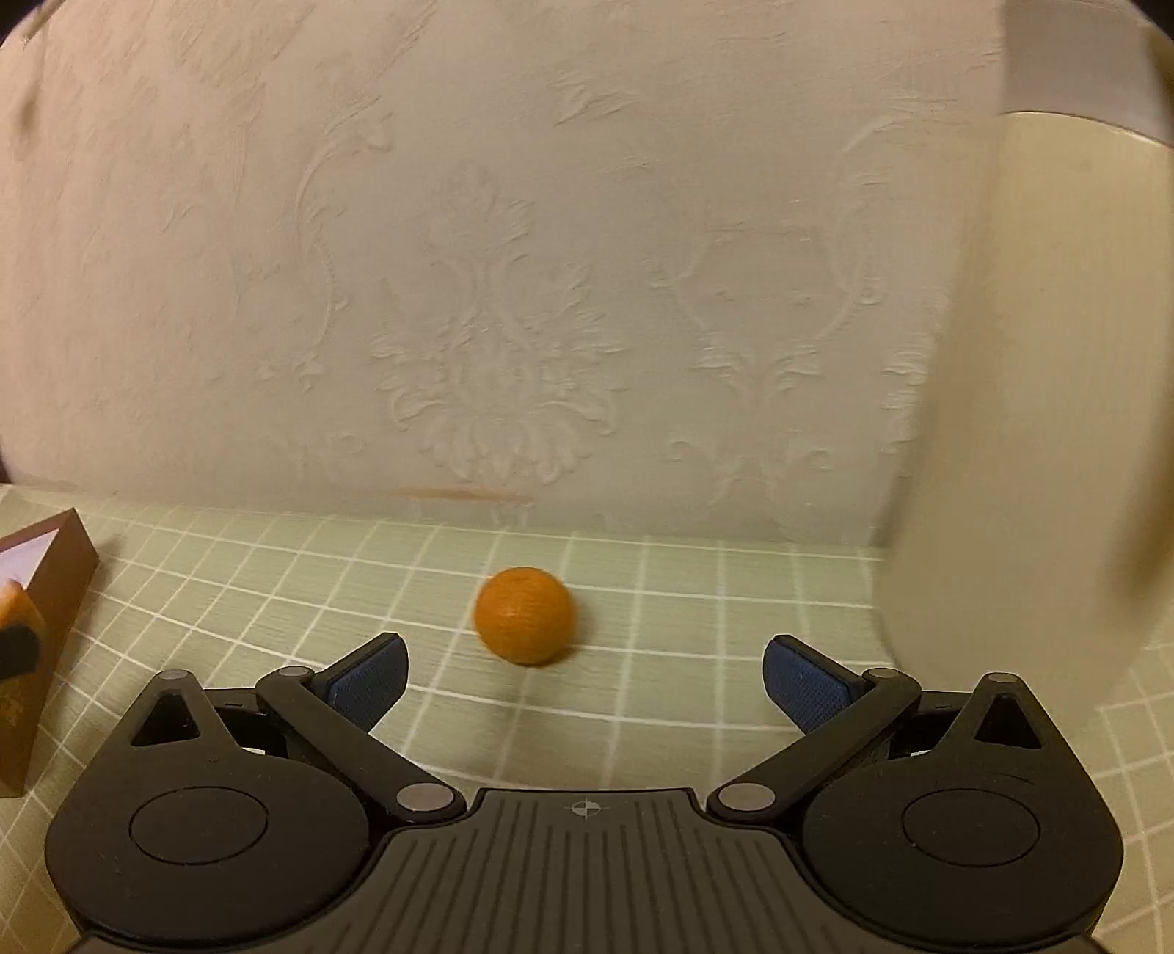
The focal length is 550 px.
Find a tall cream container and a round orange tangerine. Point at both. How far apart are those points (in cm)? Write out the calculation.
Tall cream container: at (1029, 561), depth ≈ 12.4 cm
Round orange tangerine: at (523, 614), depth ≈ 20.6 cm
Gap in the image plane ≈ 15.8 cm
Depth gap = 20.6 − 12.4 = 8.2 cm
Distance = √(gap in the image plane² + depth gap²) = √(15.8² + 8.2²) = 17.8 cm
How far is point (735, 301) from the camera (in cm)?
22.6
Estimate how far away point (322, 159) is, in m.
0.21
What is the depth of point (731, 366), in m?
0.24
